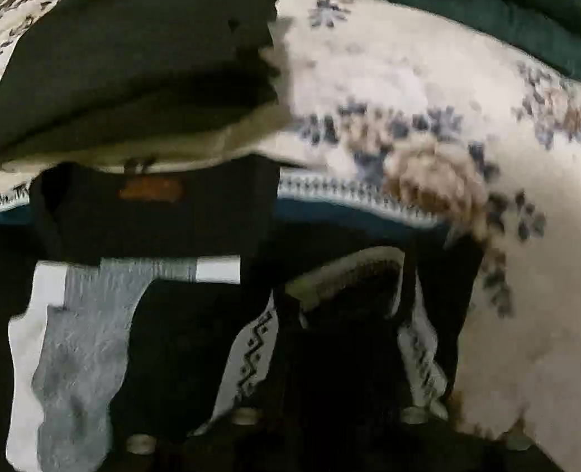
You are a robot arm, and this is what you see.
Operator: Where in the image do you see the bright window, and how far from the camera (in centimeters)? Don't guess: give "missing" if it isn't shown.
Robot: missing
Operator: How far off is the point at (264, 114) from whoever took this picture? Answer in a sentence.
Robot: The range from the camera to the point at (264, 114) is 27.7 cm.
Operator: Determine whether the flowered bed sheet located at (432, 66) is located at a distance greater than 20 cm from the camera. Answer yes or no. Don't guess: give "missing" if it isn't shown.
Robot: Yes.
Operator: From the camera's point of view, how much farther is the point at (237, 141) than the point at (55, 288)? Answer in a sentence.
Robot: The point at (237, 141) is more remote from the camera than the point at (55, 288) by 6.1 cm.
